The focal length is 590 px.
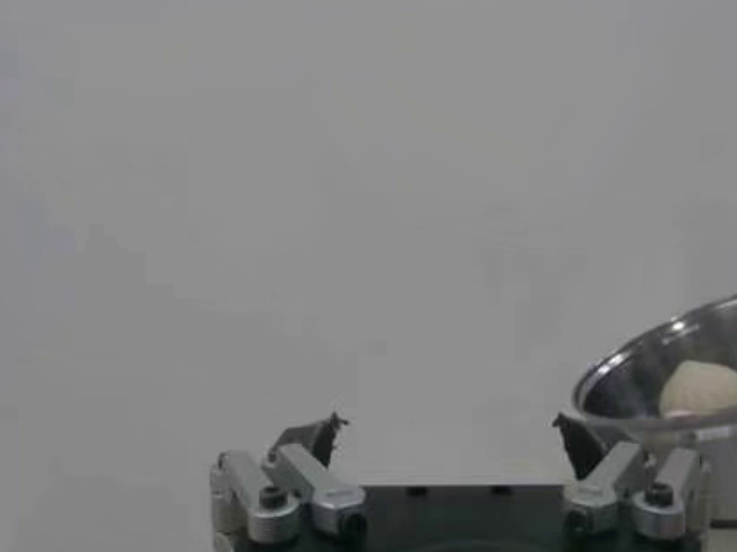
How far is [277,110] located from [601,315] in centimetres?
46.9

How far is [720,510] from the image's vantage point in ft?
1.07

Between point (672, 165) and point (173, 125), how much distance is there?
0.62 meters

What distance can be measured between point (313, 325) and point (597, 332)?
1.169 feet

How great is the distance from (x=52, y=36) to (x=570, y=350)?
70.7cm

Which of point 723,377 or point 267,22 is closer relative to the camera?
point 723,377

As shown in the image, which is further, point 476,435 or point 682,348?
point 476,435

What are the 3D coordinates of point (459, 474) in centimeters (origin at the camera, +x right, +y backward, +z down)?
(11.2, -70.2, 24.4)

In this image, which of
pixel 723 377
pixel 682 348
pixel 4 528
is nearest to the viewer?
pixel 723 377

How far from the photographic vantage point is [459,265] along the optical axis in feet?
2.33

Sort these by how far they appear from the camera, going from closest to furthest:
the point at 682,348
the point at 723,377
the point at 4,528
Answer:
the point at 723,377 → the point at 682,348 → the point at 4,528

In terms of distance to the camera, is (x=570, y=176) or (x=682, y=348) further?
(x=570, y=176)

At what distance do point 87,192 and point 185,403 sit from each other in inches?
10.36

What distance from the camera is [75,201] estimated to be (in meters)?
0.69

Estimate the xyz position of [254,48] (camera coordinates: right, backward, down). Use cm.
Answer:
(-13.1, -70.3, -26.5)

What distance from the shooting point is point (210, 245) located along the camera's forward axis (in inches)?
27.37

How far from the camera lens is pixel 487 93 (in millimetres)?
721

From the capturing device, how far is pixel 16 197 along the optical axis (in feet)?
2.25

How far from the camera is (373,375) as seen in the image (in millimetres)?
702

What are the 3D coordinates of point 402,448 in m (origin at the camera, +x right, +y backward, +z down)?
(0.042, -0.701, 0.209)

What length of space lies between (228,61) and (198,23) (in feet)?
0.17

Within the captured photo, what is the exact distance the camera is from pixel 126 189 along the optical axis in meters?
0.69

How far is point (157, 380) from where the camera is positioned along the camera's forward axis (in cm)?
68.8
